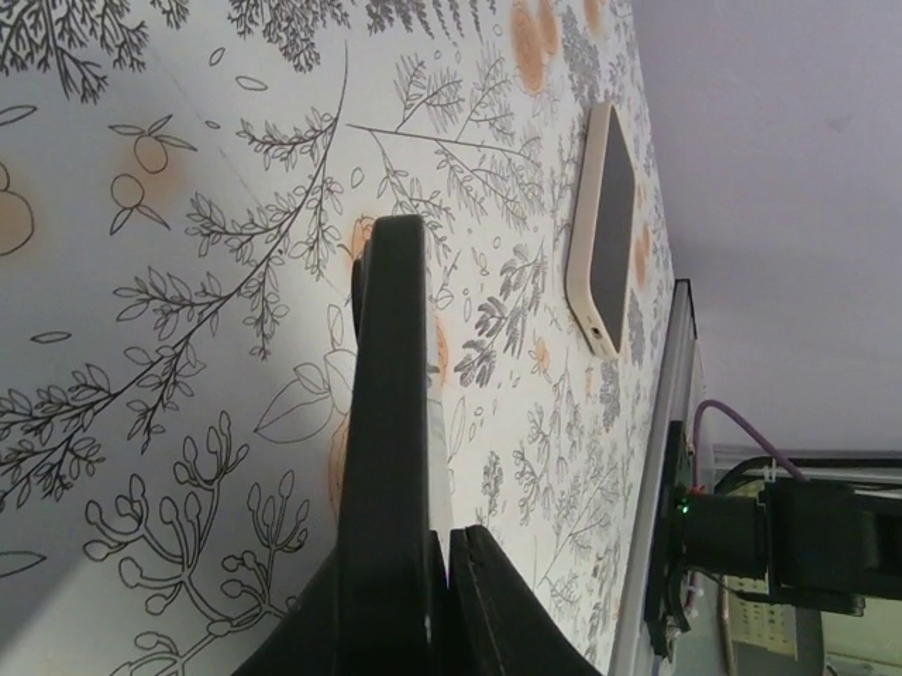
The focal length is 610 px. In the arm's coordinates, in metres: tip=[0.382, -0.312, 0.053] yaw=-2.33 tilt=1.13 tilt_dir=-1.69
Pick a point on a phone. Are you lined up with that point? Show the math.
Phone: pixel (601, 231)
Spot straight below the gripper: (226, 531)
Gap right in the image ~ 0.241 m
Gap up in the image ~ 0.120 m
Image right, in the arm's axes = (cos(yaw), sin(yaw)) = (cos(-2.33), sin(-2.33)) = (-0.688, -0.725)
Image up, in the arm's axes = (-sin(yaw), cos(yaw)) = (0.725, -0.688)
Move = gap right * image right + gap up * image up = 0.241 * (-0.688, -0.725) + 0.120 * (0.725, -0.688) = (-0.079, -0.257) m
Goal = tip + move = (0.382, -0.312) + (-0.079, -0.257) = (0.303, -0.569) m
Distance to move = sqrt((-0.079)**2 + (-0.257)**2) = 0.269 m
Lined up (within 0.02 m)? 0.269 >= 0.02, so no
